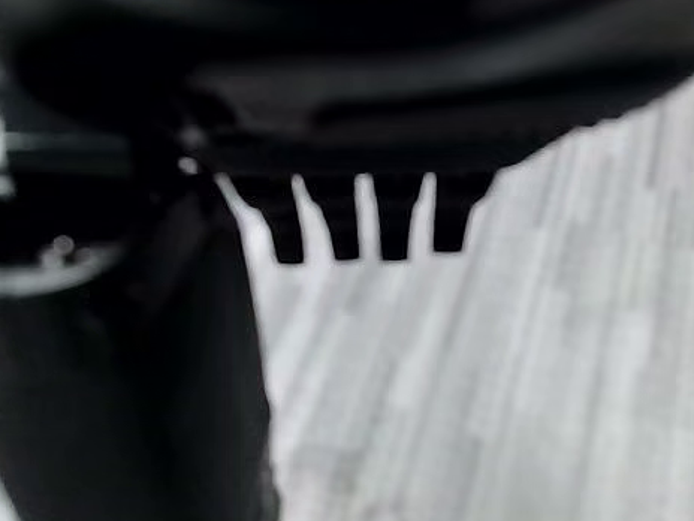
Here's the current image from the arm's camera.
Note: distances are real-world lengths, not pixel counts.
The point at (x=42, y=310) and the point at (x=193, y=401) sit about 1.2 inches from each other.
From the look of it, the point at (x=516, y=90) is 2.3 inches from the camera.
In this image, the depth of the point at (x=42, y=310) is roughly 2.6 inches.
Of the point at (x=193, y=401) and the point at (x=440, y=404), the one sitting further away is the point at (x=440, y=404).
In this image, the depth of the point at (x=66, y=475) is roughly 3.1 inches.
